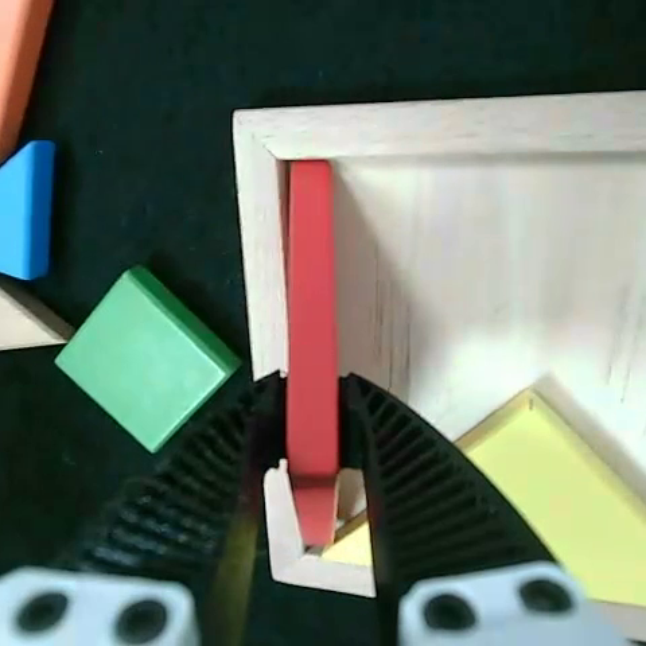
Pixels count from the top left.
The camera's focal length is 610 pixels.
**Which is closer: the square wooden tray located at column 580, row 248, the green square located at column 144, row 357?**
The square wooden tray.

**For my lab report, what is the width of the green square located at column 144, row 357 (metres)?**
0.035 m.

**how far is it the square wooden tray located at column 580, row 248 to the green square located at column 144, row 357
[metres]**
0.104 m.

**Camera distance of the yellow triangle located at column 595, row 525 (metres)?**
0.143 m.

